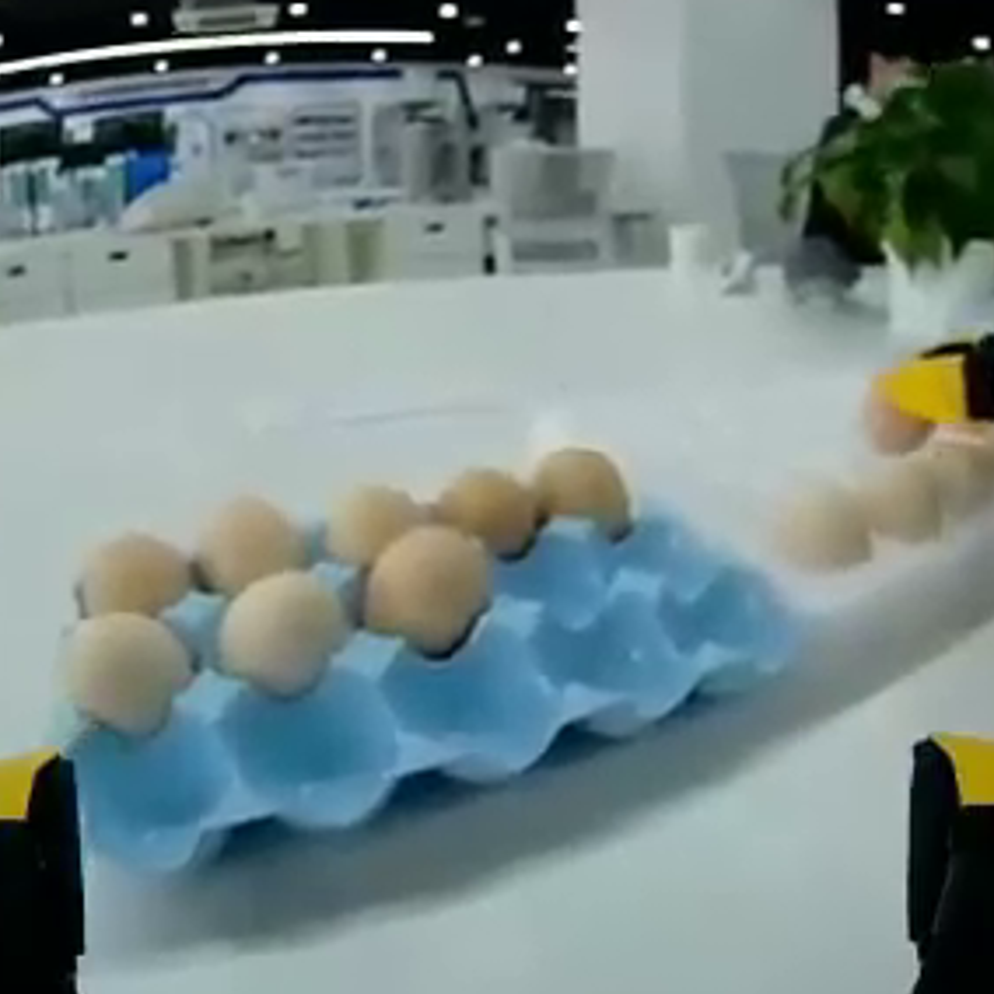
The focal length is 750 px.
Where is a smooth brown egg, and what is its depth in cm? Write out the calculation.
Location: (432, 572)
Opposite edges: (377, 562), (482, 609)
Span in pixels = √((482 − 377)² + (609 − 562)²) = 115 px
Real span ≈ 3.7 cm
Depth = focal length × real span / span in pixels = 750 × 3.7 / 115 = 24.1 cm
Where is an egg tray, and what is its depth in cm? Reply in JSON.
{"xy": [603, 631], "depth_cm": 23.5}
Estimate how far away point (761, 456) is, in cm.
45.4
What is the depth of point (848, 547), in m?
0.263
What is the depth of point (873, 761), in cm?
20.0
